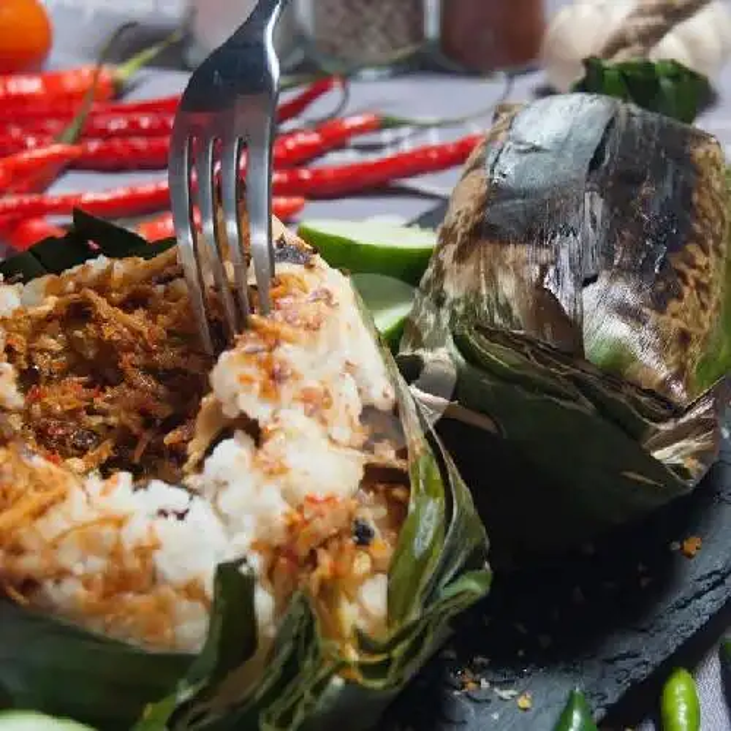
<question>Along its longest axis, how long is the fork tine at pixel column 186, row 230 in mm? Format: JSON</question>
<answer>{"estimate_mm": 49}</answer>
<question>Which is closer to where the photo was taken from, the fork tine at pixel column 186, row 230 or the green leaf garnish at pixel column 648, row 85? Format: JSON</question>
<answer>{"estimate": "fork tine"}</answer>
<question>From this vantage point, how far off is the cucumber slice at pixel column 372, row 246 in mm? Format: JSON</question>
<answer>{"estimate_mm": 520}</answer>
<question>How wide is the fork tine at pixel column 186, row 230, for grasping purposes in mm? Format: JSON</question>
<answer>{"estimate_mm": 4}</answer>
